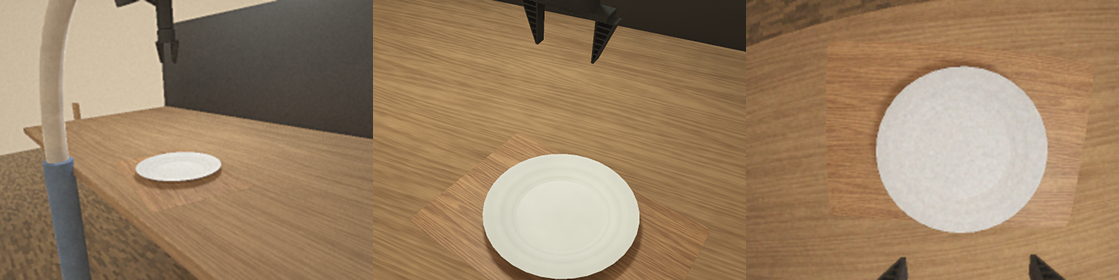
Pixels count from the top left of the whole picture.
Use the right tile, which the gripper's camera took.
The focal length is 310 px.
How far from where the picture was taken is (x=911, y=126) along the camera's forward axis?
0.421 m

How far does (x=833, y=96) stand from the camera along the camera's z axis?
1.394ft

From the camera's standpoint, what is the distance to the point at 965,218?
1.444ft

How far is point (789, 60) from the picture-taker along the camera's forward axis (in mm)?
417

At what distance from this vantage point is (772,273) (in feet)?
1.640

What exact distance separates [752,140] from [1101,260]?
2.033ft

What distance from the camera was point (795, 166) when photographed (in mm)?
451

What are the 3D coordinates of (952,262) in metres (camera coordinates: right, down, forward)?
(0.030, 0.195, 0.473)

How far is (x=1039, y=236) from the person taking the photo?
1.497 ft

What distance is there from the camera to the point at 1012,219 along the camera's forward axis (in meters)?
0.451

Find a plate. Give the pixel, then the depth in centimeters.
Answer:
(961, 149), 42.8 centimeters

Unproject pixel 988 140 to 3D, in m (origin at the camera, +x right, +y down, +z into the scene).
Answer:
(0.076, 0.001, 0.424)
